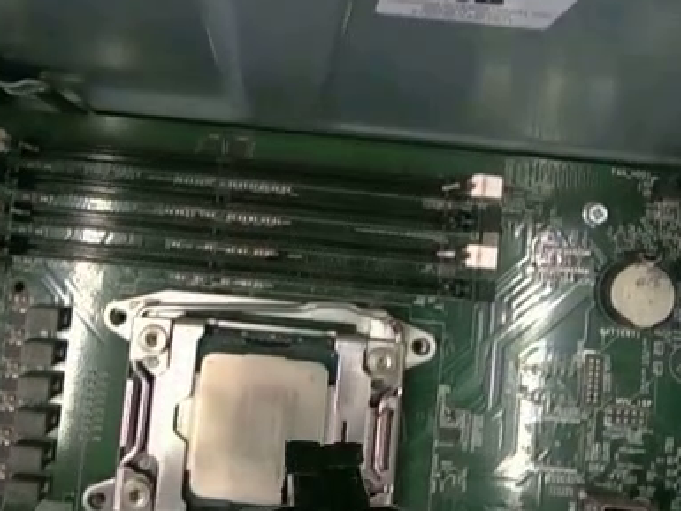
Width of the round coin battery please. Roughly is fine.
Answer:
2 cm
what is distance of the chip to the camera
Roughly is fine.
Answer:
21 cm
Give the depth of the metal cover relative to the camera. Roughly is fine.
Answer:
21 cm
